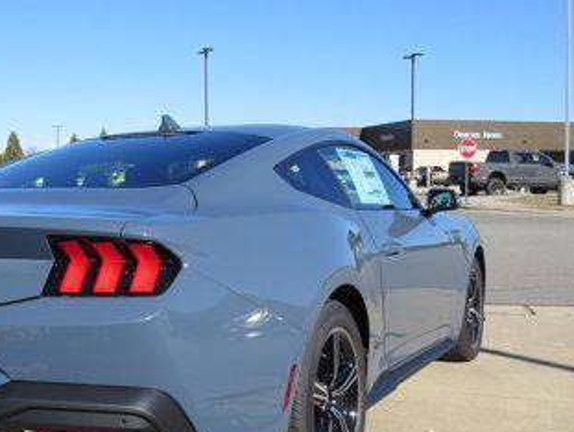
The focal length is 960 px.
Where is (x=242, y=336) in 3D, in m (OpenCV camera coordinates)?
(-0.14, 0.39, 3.06)

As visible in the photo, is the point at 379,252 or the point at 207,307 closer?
the point at 207,307

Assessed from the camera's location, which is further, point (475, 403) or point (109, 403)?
point (475, 403)

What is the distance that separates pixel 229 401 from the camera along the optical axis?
119 inches

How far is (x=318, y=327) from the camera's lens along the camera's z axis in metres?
3.47

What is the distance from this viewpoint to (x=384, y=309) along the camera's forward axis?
429 cm

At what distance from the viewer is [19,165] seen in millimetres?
4348

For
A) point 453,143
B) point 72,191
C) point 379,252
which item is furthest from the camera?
point 453,143

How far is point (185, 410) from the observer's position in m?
2.87

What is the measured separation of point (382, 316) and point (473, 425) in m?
0.97

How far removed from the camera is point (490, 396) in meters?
5.46

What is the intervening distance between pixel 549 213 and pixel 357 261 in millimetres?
27136

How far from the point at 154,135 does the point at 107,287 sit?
5.76ft

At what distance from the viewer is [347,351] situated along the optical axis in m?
3.86

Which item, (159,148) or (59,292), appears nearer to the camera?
(59,292)

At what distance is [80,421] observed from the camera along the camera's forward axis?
2.78 m

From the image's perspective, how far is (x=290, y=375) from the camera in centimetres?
326

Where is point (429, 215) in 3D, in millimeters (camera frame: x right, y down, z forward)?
(766, -4, 5347)

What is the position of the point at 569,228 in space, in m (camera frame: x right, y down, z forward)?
(6.29, 0.27, 22.37)

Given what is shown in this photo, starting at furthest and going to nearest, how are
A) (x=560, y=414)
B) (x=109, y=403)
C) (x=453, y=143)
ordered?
(x=453, y=143)
(x=560, y=414)
(x=109, y=403)

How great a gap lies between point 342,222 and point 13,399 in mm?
1612

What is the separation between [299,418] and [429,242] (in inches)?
77.7

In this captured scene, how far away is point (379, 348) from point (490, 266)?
9.29 metres
